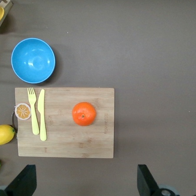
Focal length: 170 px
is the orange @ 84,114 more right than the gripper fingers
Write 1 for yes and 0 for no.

0

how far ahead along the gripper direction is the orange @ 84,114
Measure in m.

0.354

